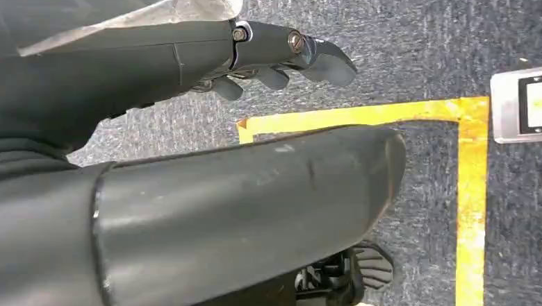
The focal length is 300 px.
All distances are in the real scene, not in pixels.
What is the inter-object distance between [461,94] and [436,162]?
0.431ft

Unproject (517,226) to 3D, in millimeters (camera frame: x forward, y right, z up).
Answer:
(508, 427, -128)

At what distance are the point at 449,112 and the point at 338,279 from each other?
1.424ft

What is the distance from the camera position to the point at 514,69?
0.488 metres

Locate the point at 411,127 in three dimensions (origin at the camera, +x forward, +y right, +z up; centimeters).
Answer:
(57.6, 27.3, 5.0)

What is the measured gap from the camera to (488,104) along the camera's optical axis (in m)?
0.510

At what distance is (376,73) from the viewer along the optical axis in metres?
0.600

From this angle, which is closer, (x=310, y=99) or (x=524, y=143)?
(x=524, y=143)

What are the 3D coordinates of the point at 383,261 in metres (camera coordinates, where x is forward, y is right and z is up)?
(0.618, 0.235, -0.227)

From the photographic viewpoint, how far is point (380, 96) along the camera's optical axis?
599 millimetres

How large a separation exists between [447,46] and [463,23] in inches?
1.74

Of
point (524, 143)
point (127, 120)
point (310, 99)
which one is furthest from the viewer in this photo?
point (127, 120)

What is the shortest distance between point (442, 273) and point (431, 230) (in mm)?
88

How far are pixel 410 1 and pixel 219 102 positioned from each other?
495 mm

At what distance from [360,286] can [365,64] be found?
0.466 m

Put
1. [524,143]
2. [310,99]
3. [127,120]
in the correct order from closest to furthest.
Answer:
[524,143]
[310,99]
[127,120]

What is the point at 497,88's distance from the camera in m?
0.499

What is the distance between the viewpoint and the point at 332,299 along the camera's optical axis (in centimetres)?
24.7

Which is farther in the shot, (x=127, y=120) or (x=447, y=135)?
(x=127, y=120)

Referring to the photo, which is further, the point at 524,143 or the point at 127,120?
the point at 127,120

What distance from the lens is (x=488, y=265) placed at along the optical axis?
1.749 ft

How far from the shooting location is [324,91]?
2.157 ft

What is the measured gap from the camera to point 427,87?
556 mm
